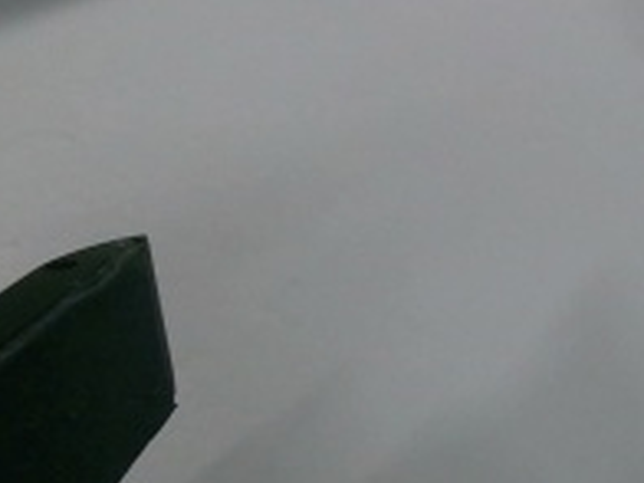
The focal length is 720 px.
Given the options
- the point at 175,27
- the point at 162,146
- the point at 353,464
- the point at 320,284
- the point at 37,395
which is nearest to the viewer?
the point at 37,395

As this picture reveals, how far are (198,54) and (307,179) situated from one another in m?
0.048

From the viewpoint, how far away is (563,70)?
0.187m

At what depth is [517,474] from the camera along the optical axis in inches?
4.77

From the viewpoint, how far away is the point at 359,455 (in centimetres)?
12.4

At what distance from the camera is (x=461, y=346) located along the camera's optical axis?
137mm

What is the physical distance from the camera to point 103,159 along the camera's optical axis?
16.5cm

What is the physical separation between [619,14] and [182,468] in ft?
0.566

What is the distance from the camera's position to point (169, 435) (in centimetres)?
12.7

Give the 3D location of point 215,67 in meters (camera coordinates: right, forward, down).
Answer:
(-0.025, 0.183, -0.042)

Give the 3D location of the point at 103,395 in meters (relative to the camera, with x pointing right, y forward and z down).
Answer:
(-0.024, 0.084, 0.017)

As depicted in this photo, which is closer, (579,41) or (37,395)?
(37,395)

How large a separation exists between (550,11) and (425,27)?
0.128 ft

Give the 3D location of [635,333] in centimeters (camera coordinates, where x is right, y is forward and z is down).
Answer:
(6.5, 13.8, 1.9)

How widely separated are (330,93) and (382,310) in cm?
6.2

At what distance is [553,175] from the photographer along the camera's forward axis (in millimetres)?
164

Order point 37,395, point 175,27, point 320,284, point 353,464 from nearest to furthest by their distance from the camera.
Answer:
point 37,395
point 353,464
point 320,284
point 175,27

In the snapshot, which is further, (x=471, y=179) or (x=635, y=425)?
(x=471, y=179)

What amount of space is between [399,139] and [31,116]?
0.081 meters

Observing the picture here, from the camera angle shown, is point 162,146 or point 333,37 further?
point 333,37

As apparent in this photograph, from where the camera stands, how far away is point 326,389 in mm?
132

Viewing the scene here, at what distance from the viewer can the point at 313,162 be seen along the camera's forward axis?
0.543 ft
